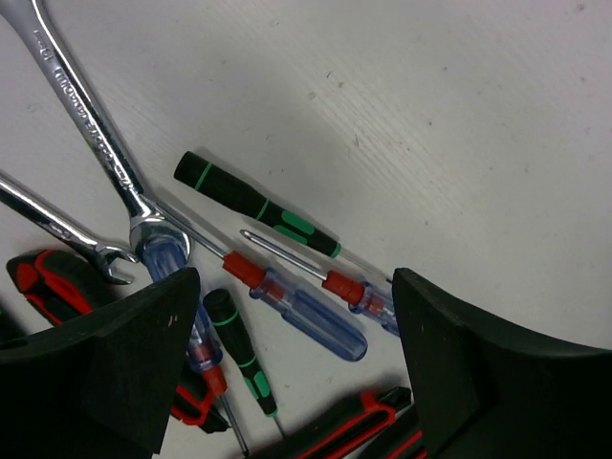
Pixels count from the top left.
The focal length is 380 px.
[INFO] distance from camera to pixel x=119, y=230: 0.210 metres
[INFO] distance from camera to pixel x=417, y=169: 0.212 metres
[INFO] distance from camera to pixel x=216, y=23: 0.182 metres
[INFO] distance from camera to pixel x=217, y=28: 0.183 metres
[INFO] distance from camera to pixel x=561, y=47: 0.197 metres
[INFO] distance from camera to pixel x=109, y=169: 0.198 metres
